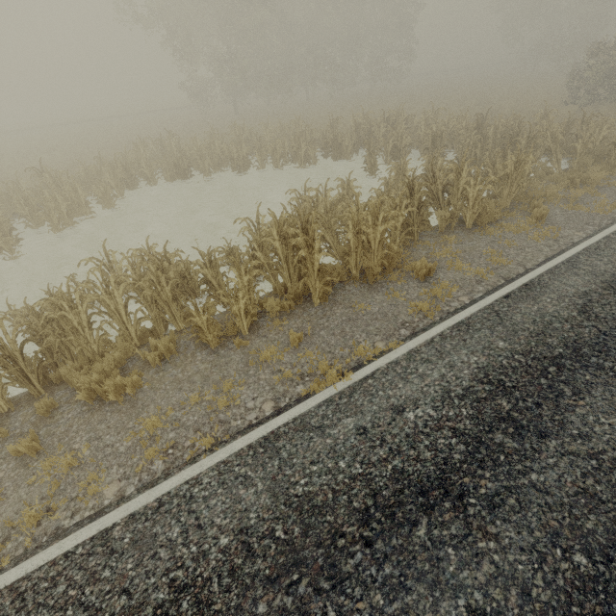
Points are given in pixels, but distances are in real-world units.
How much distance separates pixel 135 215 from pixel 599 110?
1125 inches

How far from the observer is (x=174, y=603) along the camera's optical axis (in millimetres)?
3080

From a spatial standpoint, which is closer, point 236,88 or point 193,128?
point 193,128

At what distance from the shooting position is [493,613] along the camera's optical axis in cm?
280

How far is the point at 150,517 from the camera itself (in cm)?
374

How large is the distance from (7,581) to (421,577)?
4.45 meters

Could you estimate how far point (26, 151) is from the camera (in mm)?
25875

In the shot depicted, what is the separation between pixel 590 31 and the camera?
33375 mm

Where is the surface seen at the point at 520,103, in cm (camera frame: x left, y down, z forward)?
(-1641, -1581, 2381)

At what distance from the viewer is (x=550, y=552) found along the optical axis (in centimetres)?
309

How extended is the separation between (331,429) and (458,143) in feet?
55.7

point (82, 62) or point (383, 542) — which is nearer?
point (383, 542)

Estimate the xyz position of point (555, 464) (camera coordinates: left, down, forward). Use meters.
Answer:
(-2.99, 1.89, 3.72)

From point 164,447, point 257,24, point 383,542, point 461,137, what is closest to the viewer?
point 383,542

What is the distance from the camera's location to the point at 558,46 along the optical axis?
3453 cm

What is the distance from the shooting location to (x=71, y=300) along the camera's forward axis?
19.8 feet

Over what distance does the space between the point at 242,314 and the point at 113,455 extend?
3015 millimetres

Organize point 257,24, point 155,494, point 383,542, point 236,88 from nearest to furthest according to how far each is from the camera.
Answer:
point 383,542
point 155,494
point 257,24
point 236,88

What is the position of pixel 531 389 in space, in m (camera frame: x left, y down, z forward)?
(-3.31, 1.20, 4.56)

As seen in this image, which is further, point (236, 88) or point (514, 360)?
point (236, 88)

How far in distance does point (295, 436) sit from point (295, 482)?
0.63 meters

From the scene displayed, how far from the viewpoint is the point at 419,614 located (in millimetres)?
2838
